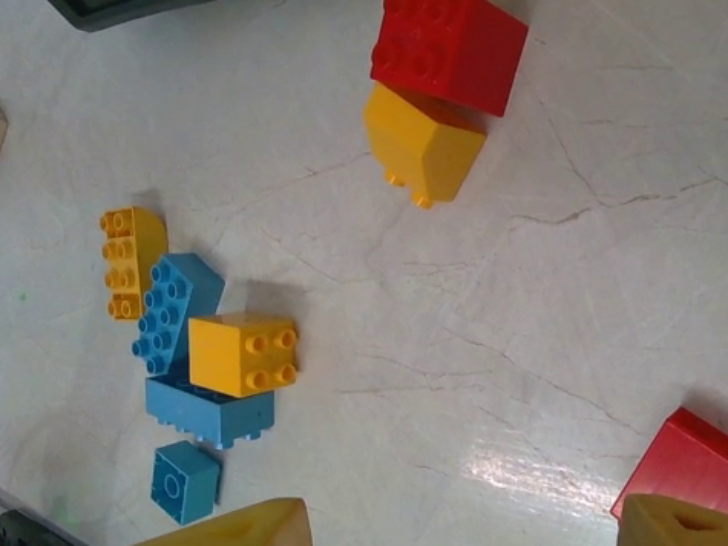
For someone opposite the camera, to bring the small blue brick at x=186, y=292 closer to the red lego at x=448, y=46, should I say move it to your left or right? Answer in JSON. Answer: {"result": "left"}
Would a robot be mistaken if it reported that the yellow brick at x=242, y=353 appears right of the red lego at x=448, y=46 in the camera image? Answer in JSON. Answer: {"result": "yes"}
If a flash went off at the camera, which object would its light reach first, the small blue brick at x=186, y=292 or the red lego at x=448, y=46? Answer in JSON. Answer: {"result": "the red lego"}
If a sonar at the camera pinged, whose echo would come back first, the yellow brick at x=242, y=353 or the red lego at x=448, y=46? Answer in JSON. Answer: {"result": "the red lego"}
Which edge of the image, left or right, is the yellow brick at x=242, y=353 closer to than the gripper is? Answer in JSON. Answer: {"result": "left"}
